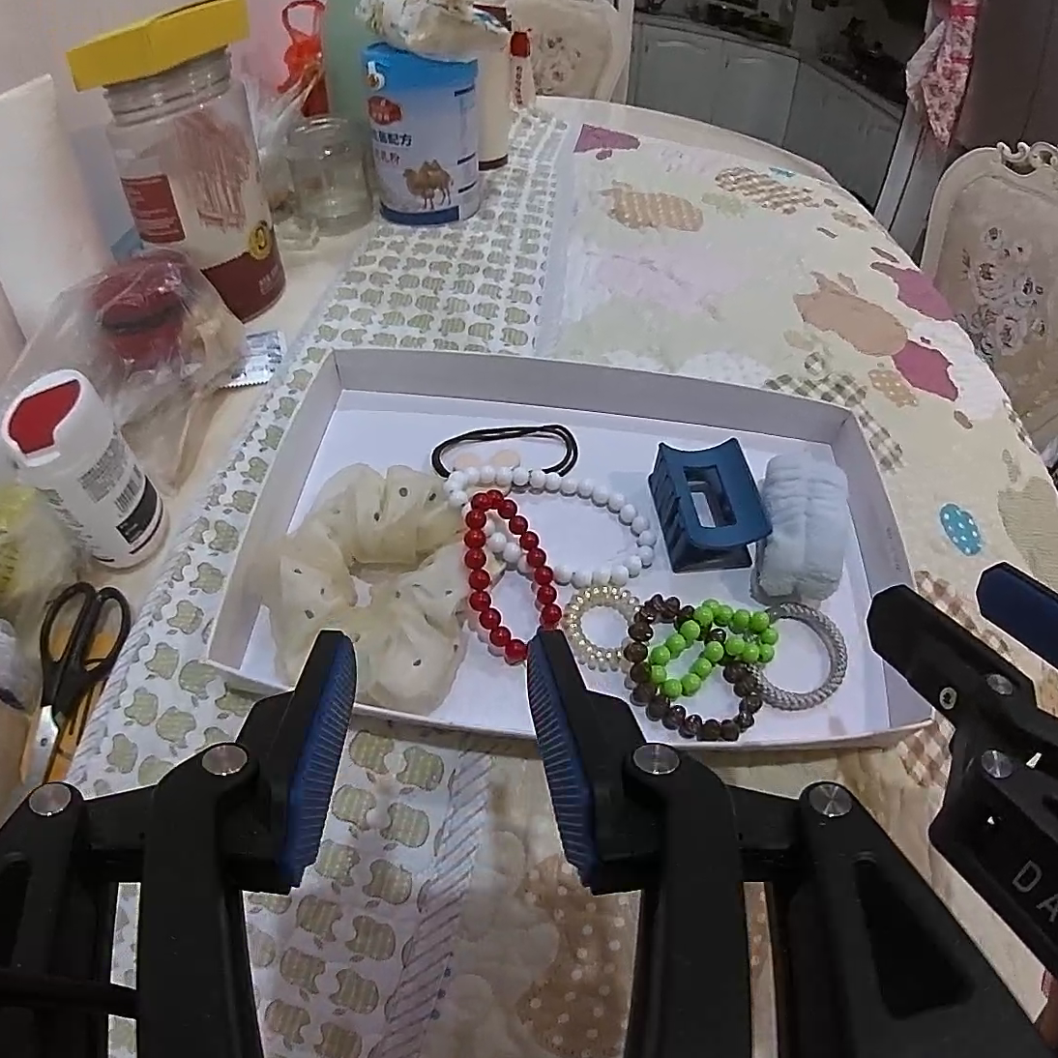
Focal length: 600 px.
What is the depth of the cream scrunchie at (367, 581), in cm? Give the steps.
Actual span ~ 8.3 cm
Edge pixels: (272, 586), (467, 589)
Span in pixels = sqrt((467 - 272)**2 + (589 - 586)**2) = 195 px
Distance from the camera = focal length * actual span / span in pixels = 600 * 8.3 / 195 = 25.5 cm
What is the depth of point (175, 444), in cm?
34.5
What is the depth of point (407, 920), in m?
0.195
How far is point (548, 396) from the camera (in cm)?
35.3
